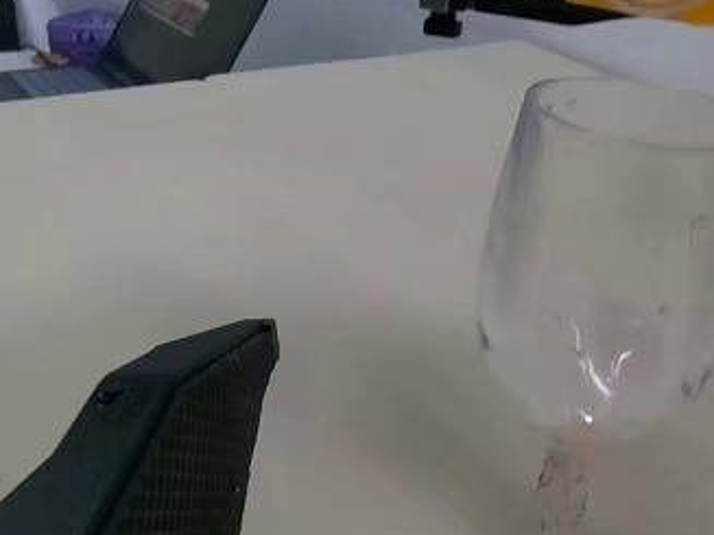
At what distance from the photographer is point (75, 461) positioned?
7.2 centimetres

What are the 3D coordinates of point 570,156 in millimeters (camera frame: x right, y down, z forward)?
(51, -27, 201)

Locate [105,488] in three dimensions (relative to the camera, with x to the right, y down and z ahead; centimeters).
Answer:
(-1.9, 1.7, 6.8)

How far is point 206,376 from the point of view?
0.085 meters

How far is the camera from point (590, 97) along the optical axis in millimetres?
221

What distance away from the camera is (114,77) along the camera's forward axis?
1.176m

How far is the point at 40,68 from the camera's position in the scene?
1.195 meters

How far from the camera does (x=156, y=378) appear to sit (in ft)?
0.267

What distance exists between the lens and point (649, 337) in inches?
8.50

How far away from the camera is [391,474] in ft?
1.104

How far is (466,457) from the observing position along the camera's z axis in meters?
0.346
